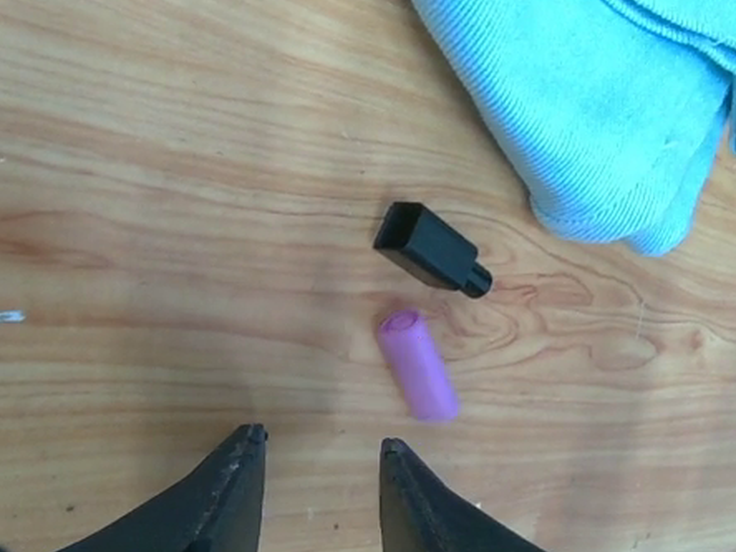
the blue cloth near [607, 73] camera range (mm): 157
the black cap near [416, 239] distance from fingertips (mm): 54
the pink cap near [405, 338] L/R of the jaws: right
the blue cloth near [607, 73] left or right of hand: right
remaining gripper advance to the pink cap near [405, 338] (mm): 28
